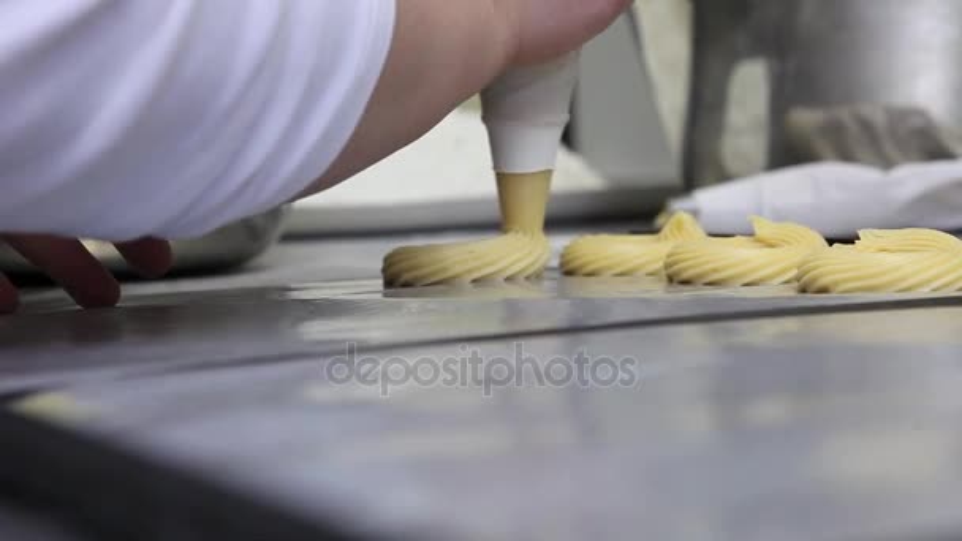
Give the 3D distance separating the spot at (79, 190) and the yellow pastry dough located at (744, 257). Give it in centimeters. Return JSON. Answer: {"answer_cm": 30.0}
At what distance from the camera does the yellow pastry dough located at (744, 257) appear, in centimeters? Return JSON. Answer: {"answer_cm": 83.8}
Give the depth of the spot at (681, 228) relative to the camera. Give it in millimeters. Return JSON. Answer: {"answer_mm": 945}
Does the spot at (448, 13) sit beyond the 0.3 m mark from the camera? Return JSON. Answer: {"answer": true}
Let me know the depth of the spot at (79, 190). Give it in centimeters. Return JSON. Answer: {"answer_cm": 67.3}
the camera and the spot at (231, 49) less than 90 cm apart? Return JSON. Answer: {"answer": true}
